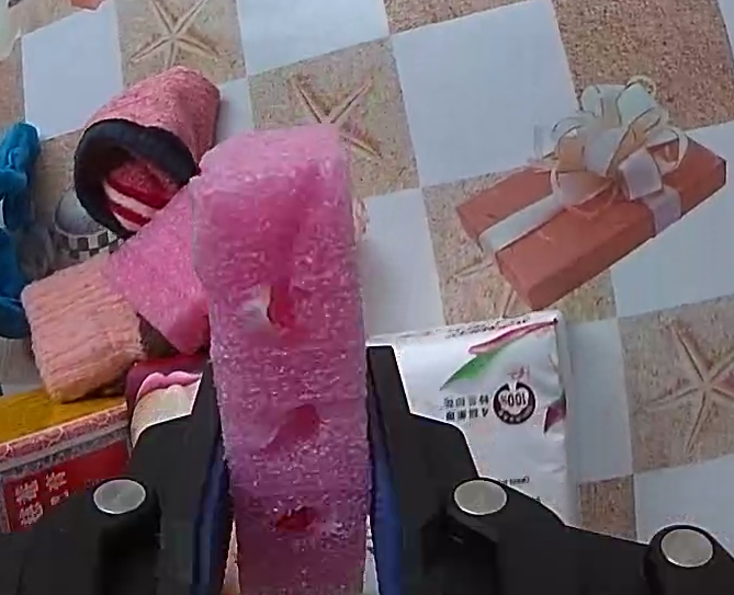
| the spot at pixel (540, 150) camera depth | 0.245 m |
| the spot at pixel (701, 397) distance from the spot at pixel (127, 557) | 0.224 m |
| the spot at pixel (707, 23) compared to the spot at pixel (127, 557), nearer | The spot at pixel (127, 557) |
| the spot at pixel (403, 373) z-depth | 0.203 m |
| the spot at pixel (707, 23) → the spot at pixel (540, 150) length | 0.084 m |
| the spot at pixel (606, 289) z distance from camera | 0.243 m |
| distance between the spot at pixel (403, 373) and the spot at pixel (606, 289) | 0.091 m |
| the spot at pixel (652, 283) range from camera | 0.238 m |
